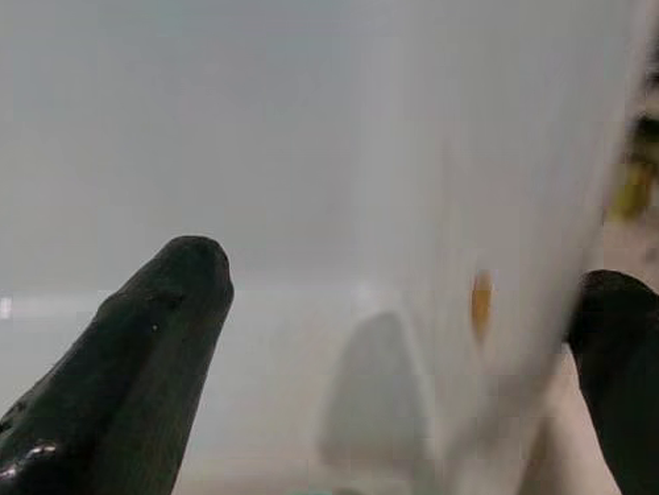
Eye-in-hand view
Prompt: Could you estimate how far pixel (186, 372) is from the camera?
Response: 7.8 cm

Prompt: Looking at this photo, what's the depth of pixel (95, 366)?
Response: 6.4 cm

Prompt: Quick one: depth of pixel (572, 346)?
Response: 9.4 cm

